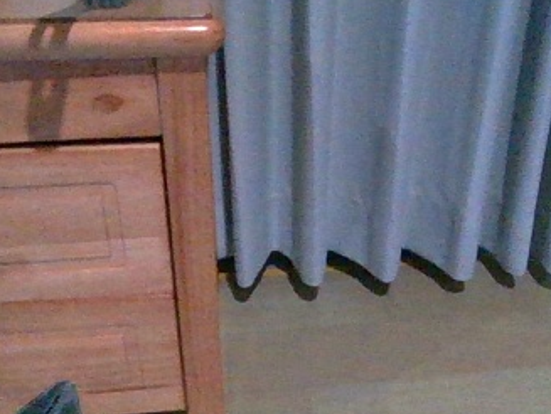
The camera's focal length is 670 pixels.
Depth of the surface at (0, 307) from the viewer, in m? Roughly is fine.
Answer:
The depth is 0.59 metres.
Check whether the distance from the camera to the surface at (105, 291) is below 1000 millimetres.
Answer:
yes
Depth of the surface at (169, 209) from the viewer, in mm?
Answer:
I'd estimate 578 millimetres.
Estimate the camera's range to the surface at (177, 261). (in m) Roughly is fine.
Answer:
The surface at (177, 261) sits about 0.60 metres away.
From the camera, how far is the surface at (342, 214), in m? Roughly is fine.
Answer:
Looks like 0.97 metres.
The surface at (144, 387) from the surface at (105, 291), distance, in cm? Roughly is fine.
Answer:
I'd say 12 centimetres.
